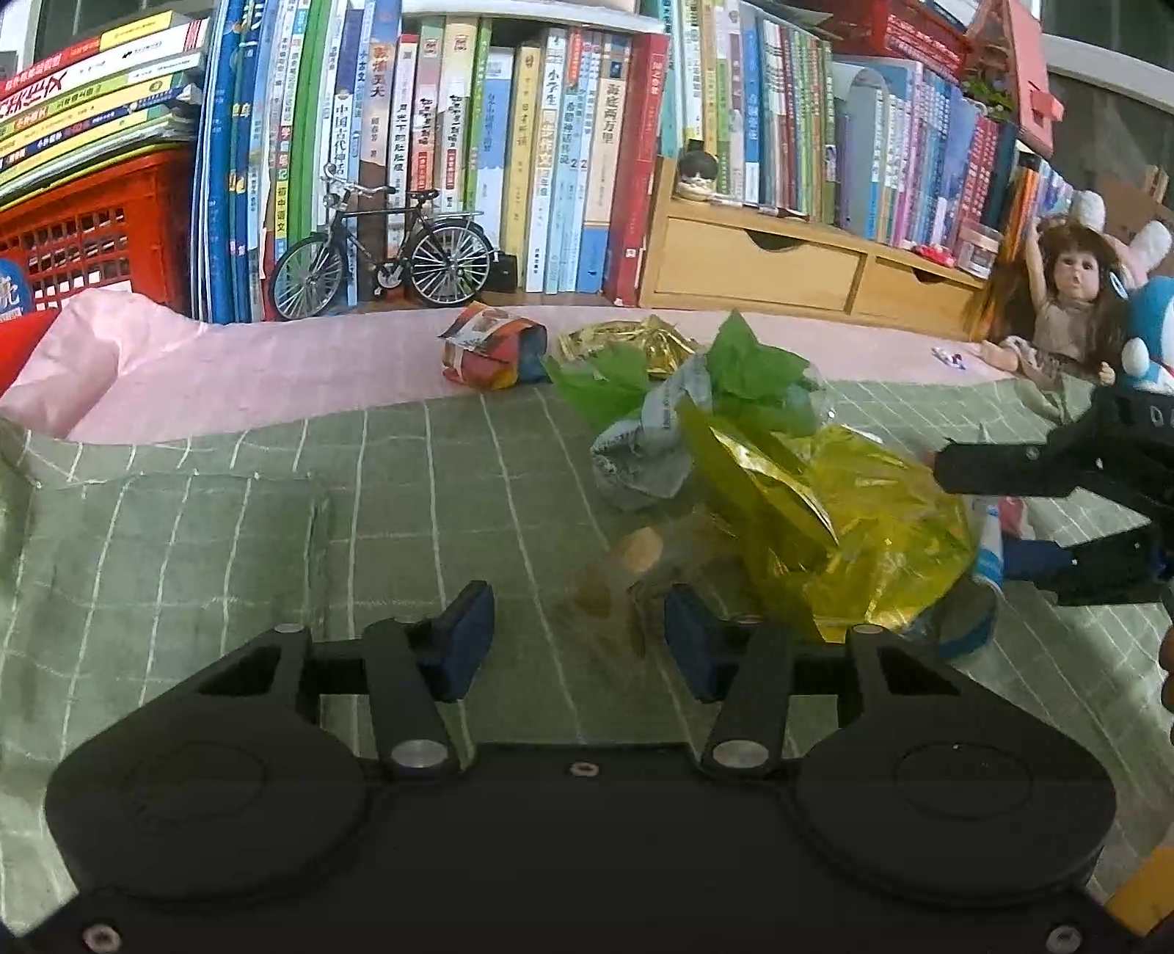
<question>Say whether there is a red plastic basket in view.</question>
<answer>Yes, there is a red plastic basket in view.</answer>
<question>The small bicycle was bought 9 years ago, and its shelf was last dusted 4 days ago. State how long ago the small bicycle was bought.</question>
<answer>9 years ago</answer>
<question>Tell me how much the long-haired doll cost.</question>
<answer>Can't tell from the photo.</answer>
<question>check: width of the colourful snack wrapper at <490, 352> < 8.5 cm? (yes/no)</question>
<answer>yes</answer>
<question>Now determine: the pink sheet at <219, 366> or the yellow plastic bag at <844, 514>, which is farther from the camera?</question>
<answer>the pink sheet</answer>
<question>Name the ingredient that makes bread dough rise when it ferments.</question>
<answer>Yeast</answer>
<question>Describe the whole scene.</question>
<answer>Black gripper jaws reach over a green cloth with white grid lines, where crumpled wrappers are lying. Behind it are a pink cloth, rows of upright books, a small bicycle and wooden drawers. Toys sit on the right, and another black gripper reaches in from that side.</answer>
